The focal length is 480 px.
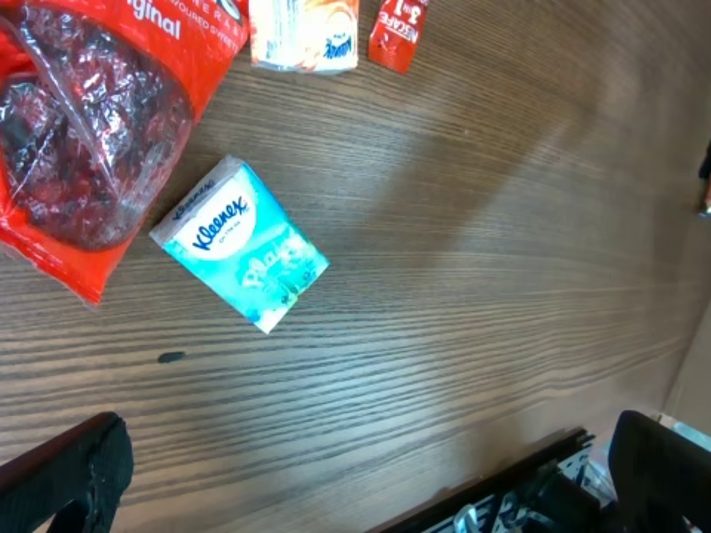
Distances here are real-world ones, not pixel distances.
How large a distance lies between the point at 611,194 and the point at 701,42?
19.4 centimetres

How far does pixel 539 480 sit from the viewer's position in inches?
21.97

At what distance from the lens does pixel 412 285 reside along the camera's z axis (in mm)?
346

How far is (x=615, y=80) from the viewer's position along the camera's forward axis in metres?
0.417

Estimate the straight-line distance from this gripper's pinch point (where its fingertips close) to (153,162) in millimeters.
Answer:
130

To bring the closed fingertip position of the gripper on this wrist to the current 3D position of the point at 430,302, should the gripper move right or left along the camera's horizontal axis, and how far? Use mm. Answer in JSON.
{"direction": "right", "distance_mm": 55}

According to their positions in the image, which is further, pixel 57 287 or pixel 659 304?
pixel 659 304

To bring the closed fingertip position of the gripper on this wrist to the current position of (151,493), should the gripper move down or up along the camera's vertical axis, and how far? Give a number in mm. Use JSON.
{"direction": "down", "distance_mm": 94}

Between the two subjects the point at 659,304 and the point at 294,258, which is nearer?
the point at 294,258

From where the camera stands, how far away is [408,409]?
15.59 inches

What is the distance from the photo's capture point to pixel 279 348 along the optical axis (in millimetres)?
292

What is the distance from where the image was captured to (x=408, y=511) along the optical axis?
17.86 inches

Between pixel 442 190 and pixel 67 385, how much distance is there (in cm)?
24.5

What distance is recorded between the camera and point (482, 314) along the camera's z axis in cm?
41.4

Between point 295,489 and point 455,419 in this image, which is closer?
point 295,489

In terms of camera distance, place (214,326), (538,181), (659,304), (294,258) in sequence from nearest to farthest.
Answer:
(294,258) → (214,326) → (538,181) → (659,304)

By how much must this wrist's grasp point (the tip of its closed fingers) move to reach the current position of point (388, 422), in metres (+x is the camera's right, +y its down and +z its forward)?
(0.025, 0.092, 0.291)

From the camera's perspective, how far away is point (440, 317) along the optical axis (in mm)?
380

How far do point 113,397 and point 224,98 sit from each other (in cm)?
15.4

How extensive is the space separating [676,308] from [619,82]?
497 mm

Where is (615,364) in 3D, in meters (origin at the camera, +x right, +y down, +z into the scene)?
(0.372, 0.141, 0.670)

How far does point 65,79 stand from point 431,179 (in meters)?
0.226

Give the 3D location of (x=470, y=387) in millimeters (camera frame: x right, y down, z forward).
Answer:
(107, 113, 444)

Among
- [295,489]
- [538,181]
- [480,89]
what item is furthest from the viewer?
[538,181]

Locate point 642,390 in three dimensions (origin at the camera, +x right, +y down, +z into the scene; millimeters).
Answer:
(490, 211, 798)

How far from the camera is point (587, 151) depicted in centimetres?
42.9

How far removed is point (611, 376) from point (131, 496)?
64.0 cm
